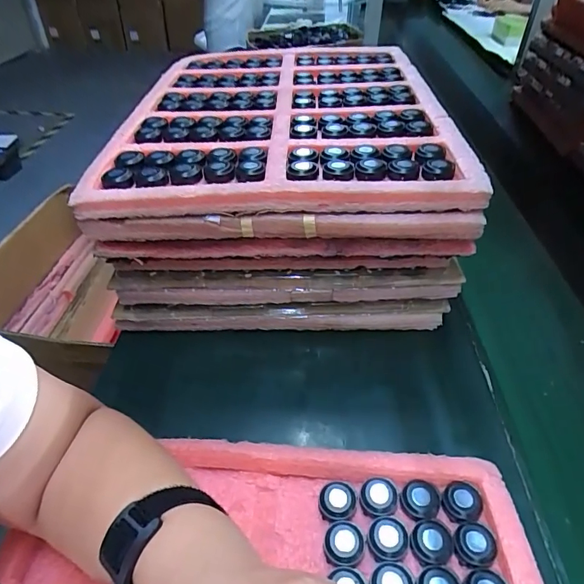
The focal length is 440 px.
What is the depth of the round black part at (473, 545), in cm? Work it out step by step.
Endpoints: (475, 523), (475, 567)
Physical size: about 3.2 cm
Size in pixels = 567 - 523 = 44 px
Distance from the camera = focal length * physical size / size in pixels = 440 * 3.2 / 44 = 32.0 cm
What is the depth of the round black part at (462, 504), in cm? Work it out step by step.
Endpoints: (459, 481), (459, 523)
Physical size: about 3.3 cm
Size in pixels = 523 - 481 = 42 px
Distance from the camera = focal length * physical size / size in pixels = 440 * 3.3 / 42 = 34.6 cm
